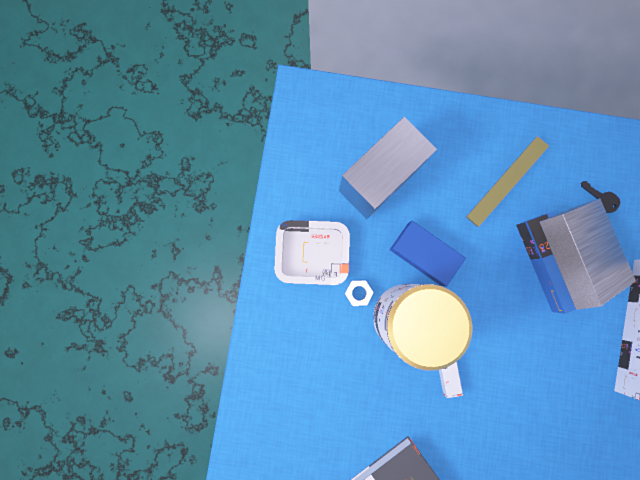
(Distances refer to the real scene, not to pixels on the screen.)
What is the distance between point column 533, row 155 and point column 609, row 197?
9.7 centimeters
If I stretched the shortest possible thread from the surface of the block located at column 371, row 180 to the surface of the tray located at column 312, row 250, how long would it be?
2.5 centimeters
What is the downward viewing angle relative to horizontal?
85 degrees
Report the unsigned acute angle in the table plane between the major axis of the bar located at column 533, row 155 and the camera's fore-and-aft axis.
41 degrees
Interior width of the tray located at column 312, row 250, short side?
5.3 centimeters
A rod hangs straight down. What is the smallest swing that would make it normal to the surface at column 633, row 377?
90 degrees
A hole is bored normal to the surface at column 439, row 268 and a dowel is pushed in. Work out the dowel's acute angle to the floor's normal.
0 degrees
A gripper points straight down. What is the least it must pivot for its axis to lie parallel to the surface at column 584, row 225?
58 degrees
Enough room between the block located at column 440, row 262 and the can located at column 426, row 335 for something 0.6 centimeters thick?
yes
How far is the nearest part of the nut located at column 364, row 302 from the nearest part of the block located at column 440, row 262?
4.5 centimeters
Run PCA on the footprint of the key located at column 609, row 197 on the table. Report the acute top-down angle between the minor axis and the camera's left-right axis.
52 degrees
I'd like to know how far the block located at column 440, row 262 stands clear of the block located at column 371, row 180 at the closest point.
3.5 centimeters
